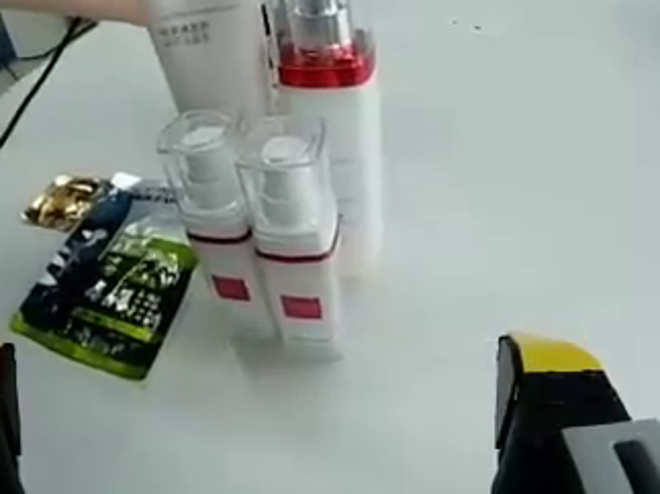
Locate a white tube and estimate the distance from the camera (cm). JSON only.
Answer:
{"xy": [201, 19], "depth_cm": 15.5}

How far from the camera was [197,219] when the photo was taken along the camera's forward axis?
155 millimetres

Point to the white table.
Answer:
(628, 178)

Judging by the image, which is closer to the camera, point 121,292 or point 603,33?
point 121,292

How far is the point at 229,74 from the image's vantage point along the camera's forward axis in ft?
0.56

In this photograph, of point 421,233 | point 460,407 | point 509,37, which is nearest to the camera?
point 460,407

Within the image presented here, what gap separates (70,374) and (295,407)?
12.7cm

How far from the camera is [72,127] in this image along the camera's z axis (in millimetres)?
407

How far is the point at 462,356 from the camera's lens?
0.21m

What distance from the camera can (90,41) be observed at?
632 millimetres

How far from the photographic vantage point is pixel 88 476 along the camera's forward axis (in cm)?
16.7

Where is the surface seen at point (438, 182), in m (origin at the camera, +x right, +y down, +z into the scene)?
(0.076, -0.042, 0.293)

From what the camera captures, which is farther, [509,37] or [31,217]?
[509,37]

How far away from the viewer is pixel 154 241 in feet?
0.89

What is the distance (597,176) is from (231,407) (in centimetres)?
28.7

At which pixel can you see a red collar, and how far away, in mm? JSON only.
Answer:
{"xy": [325, 70], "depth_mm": 153}

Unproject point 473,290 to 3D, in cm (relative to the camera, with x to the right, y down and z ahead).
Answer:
(7.9, 2.7, 23.1)

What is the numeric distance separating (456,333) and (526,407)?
0.13 meters

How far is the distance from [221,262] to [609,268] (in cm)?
22.2

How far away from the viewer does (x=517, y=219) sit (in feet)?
0.86
